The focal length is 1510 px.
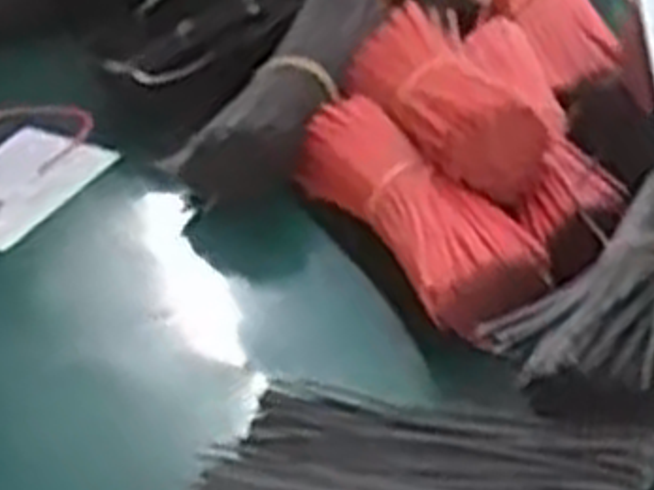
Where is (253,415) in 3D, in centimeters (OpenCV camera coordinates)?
(-2.1, 5.0, 44.7)

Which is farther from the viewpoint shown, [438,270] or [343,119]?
[343,119]

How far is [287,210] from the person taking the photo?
54.7 centimetres

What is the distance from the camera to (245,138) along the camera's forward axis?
532mm

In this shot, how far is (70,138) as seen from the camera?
596 millimetres

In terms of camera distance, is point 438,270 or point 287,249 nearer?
point 438,270

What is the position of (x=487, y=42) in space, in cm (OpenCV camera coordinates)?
(6.1, -7.8, 57.5)

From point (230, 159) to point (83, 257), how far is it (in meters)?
0.062

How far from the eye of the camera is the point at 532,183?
0.498m

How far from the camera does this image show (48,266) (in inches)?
21.34

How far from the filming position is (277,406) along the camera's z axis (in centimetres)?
45.0

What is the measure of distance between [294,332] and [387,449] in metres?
0.134

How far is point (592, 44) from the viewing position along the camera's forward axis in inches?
22.58

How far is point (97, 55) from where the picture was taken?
0.597 metres

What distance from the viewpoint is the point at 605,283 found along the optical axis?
0.446 metres

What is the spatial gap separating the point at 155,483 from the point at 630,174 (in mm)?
183

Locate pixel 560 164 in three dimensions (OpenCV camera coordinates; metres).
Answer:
(0.079, -0.027, 0.504)

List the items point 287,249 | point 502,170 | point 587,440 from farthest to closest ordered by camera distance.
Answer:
point 287,249
point 502,170
point 587,440

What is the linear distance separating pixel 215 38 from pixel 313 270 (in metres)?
0.128

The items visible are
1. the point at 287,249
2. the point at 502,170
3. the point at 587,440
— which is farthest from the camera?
the point at 287,249

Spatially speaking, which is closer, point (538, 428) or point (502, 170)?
point (538, 428)

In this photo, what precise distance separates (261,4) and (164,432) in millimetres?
242

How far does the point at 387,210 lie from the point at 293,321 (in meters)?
0.078
